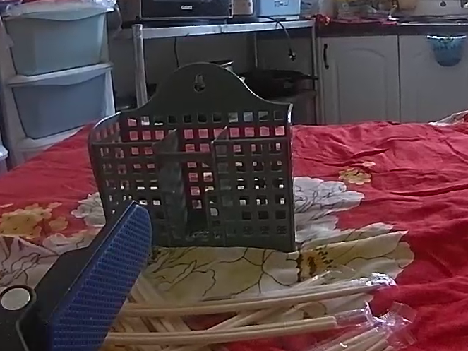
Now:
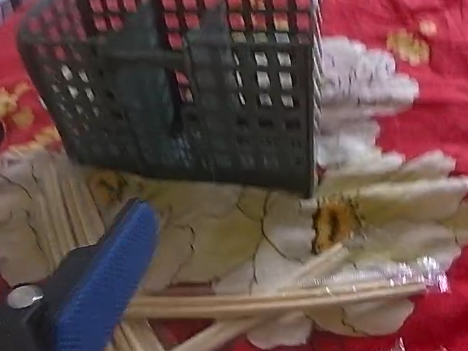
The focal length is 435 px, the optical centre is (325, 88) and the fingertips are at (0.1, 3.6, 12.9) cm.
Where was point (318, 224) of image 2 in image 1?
[300, 265]
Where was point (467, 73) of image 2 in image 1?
[399, 185]
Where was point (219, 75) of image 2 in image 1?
[231, 173]
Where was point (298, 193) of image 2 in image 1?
[284, 251]
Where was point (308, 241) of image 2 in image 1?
[295, 274]
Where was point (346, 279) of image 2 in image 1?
[324, 286]
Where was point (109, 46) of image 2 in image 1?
[157, 150]
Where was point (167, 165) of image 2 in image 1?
[189, 240]
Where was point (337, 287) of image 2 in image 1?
[320, 289]
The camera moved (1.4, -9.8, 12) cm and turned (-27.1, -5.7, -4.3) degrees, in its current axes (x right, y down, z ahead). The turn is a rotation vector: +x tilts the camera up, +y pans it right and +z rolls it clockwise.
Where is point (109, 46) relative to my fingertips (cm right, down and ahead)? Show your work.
Same point in image 1: (157, 150)
Lens distortion: large, but it mostly cancels out here
With the camera's turn undone = (157, 150) rotated by (27.1, 5.7, 4.3) degrees = (202, -72)
Shift in y = -72 - 46 = -118 px
Pixels from centre = -72 - 88 = -160 px
Depth = (focal length * move down - pixels from centre * move ahead) / shift = (435 * (-9.8) - (-160) * 12) / (-118) = (-4263 - (-1920)) / (-118) = -2343 / (-118) = 19.9 cm
Right of the camera ≈ -10.9 cm
Down from the camera ≈ -2.1 cm
Offset = (right, down, depth) - fingertips = (-10.9, -2.1, 19.9) - (0.1, 3.6, 12.9) = (-11.0, -5.7, 7.0) cm
Would the fingertips close on that exact spot? no
